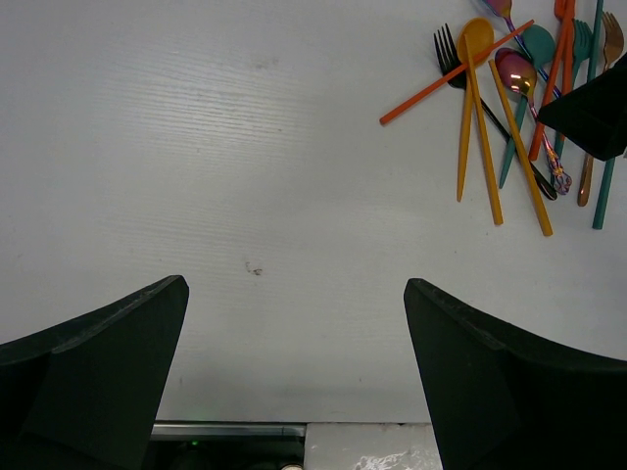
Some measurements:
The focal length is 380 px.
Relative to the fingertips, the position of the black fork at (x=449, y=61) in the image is higher.
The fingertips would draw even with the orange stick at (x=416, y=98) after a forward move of 25.4 cm.
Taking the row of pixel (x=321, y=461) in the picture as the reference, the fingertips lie above it.
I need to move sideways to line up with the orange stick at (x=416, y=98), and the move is 10.7 cm to the right.
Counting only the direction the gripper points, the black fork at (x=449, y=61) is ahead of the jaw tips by 28.7 cm.
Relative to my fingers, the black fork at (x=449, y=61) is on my right.
